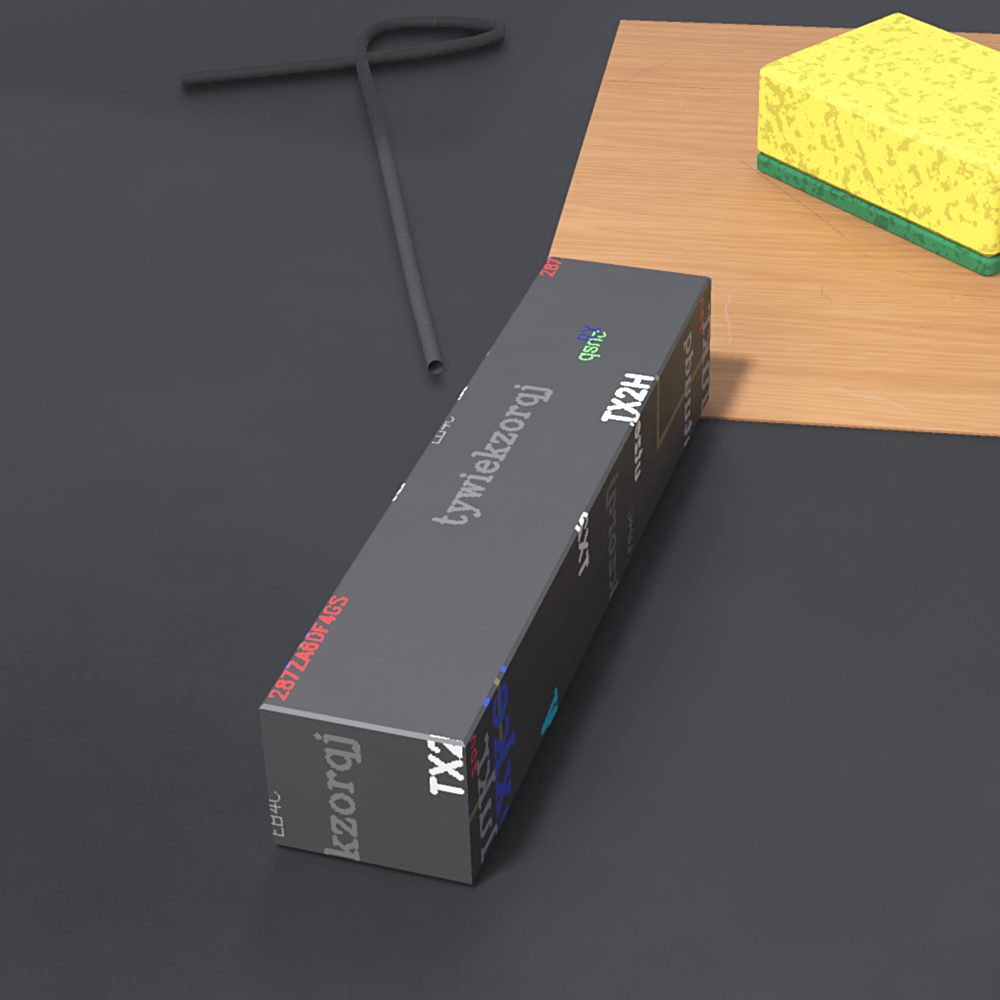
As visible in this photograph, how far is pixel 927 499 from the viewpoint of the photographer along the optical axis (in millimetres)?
627

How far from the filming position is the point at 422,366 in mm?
689

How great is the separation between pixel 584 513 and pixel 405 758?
86 millimetres

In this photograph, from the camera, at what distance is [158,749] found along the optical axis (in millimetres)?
554

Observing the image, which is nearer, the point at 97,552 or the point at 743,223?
the point at 97,552

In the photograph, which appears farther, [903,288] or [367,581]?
[903,288]

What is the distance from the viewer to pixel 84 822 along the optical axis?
21.02 inches

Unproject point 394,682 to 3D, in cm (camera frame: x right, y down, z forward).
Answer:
(-2.2, 3.8, 50.8)

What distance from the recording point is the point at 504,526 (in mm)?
554

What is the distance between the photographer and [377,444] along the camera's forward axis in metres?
0.656

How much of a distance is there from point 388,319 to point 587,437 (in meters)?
0.144

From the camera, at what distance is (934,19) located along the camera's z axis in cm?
87.9

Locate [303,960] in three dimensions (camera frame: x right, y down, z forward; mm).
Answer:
(-40, 93, 497)

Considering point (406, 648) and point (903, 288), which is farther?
point (903, 288)

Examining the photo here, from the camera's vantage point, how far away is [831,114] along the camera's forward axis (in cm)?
74.4

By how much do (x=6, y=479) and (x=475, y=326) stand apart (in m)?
0.144

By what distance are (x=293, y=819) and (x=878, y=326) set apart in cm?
26.3
